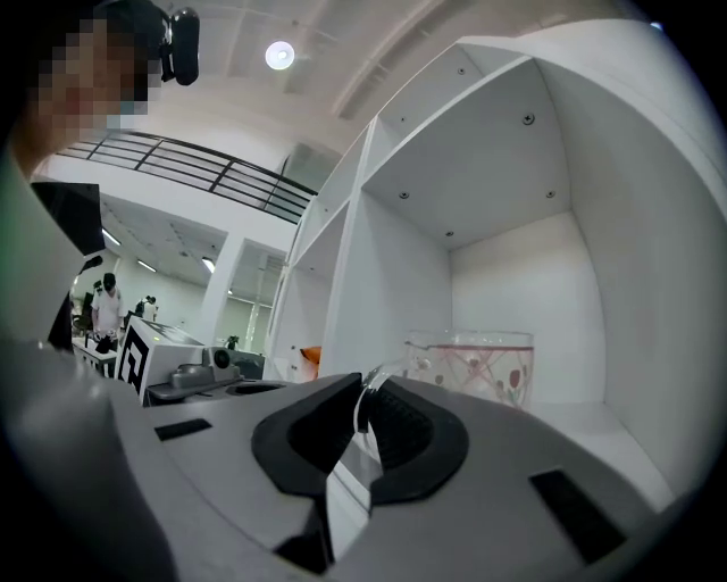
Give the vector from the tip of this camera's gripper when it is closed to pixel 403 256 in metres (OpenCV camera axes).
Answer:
(0.066, -0.105, 0.151)

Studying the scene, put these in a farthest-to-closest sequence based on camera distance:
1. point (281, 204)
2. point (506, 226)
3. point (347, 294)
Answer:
point (281, 204) → point (506, 226) → point (347, 294)

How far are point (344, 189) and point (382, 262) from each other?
1.672ft

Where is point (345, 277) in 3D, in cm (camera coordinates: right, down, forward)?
(-2.2, -1.3, 19.3)

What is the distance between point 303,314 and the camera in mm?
563

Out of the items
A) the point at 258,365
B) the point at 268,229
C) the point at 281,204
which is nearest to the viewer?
the point at 258,365

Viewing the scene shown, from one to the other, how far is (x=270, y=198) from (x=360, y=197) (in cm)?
292.3

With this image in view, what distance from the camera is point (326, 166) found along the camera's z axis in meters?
3.083

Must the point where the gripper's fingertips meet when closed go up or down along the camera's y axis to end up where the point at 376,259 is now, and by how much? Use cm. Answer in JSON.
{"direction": "up", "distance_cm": 9.3}

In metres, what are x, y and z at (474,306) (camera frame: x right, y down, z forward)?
(0.199, 0.030, 0.283)

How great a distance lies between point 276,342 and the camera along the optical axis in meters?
0.494

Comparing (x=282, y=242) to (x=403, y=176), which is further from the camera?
(x=282, y=242)

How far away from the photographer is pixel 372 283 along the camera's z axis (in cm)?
21.3

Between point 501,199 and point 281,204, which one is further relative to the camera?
point 281,204

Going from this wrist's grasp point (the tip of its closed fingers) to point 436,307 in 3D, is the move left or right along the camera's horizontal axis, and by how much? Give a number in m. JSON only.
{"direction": "right", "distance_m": 0.133}

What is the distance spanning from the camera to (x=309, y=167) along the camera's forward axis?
2966 mm

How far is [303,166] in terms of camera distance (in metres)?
2.911

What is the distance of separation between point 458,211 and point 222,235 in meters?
2.657

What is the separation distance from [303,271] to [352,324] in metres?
0.460

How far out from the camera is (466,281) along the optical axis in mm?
309

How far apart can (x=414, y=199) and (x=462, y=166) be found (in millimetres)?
85

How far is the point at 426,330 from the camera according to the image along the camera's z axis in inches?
10.34

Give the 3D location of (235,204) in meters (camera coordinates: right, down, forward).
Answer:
(-1.747, -1.156, 1.839)

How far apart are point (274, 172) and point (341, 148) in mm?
1532

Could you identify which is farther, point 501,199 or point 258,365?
point 258,365

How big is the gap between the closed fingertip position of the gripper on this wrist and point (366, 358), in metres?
0.088

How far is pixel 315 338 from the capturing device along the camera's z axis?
1.865 feet
